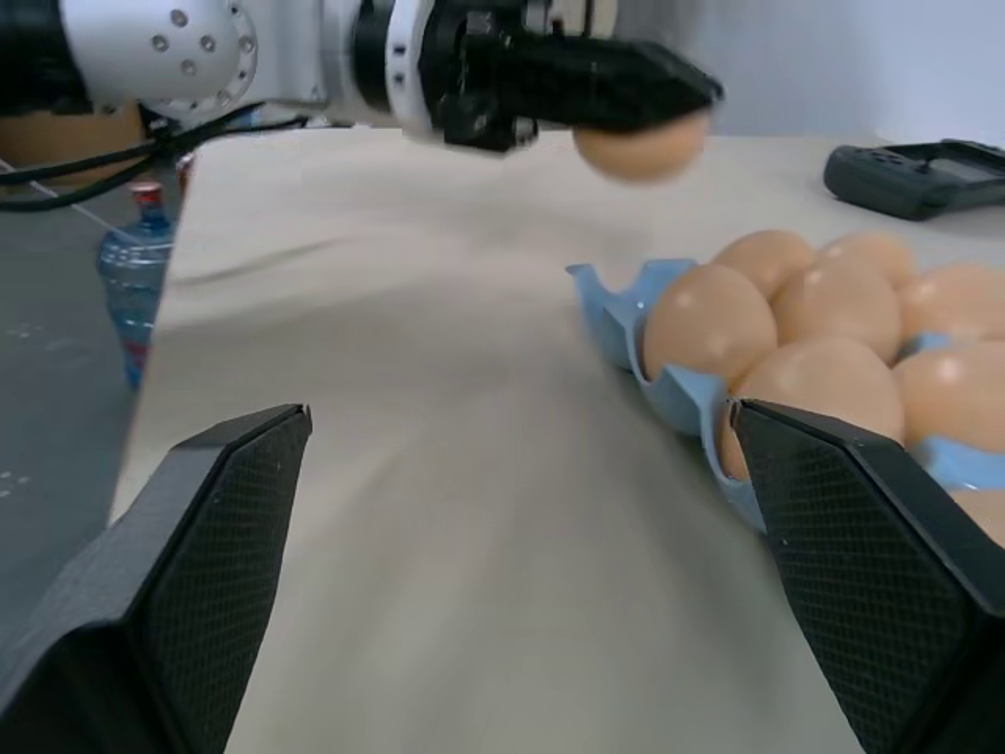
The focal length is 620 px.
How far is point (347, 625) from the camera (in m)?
0.140
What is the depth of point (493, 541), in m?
0.164
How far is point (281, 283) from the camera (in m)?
0.293
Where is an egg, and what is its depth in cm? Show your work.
Position in the image: (710, 325)
Endpoints: (647, 320), (775, 328)
Apparent span = √((775 - 647)² + (328 - 320)²) = 128 px
Actual span ≈ 4.0 cm
Distance = focal length × actual span / apparent span = 620 × 4.0 / 128 = 19.4 cm
